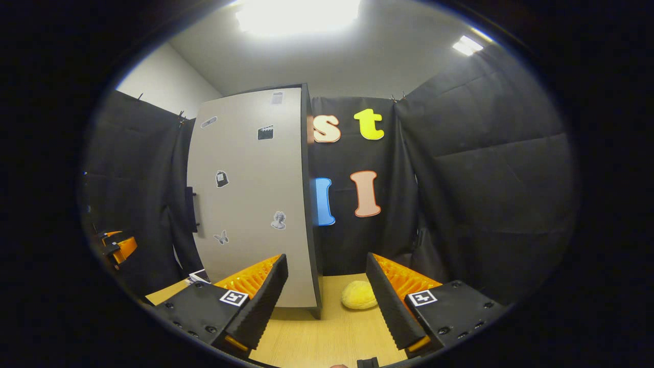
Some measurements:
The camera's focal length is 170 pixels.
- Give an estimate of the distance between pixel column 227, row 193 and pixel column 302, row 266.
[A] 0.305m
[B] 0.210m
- A
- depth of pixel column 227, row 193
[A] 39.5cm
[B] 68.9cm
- A
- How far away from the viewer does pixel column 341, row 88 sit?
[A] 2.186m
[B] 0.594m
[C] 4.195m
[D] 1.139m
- D
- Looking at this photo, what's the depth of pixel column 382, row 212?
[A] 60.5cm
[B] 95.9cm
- B
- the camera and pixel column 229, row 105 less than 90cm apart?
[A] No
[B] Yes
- B
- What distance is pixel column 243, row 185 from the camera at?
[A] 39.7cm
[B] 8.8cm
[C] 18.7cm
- A
